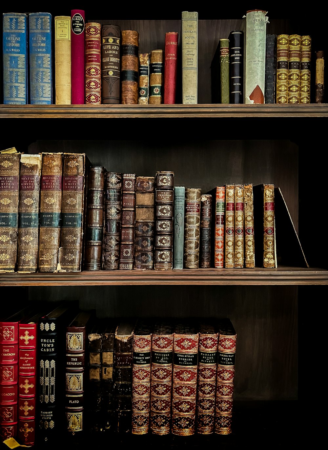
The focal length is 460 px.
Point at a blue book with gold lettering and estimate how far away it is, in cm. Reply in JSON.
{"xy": [15, 58], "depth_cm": 96.1}
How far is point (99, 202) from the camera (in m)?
0.990
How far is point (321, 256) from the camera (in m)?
1.042
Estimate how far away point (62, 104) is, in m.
0.957
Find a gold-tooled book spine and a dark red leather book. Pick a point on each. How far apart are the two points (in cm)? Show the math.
Gold-tooled book spine: pixel (50, 211), depth ≈ 96.2 cm
Dark red leather book: pixel (78, 56), depth ≈ 98.0 cm
Difference across the image ≈ 33.6 cm
Depth difference = 98.0 - 96.2 = 1.8 cm
Distance = sqrt(difference across the image^2 + depth difference^2) = sqrt(33.6^2 + 1.8^2) = 33.6 cm
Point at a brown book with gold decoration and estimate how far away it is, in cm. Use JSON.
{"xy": [29, 212], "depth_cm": 96.3}
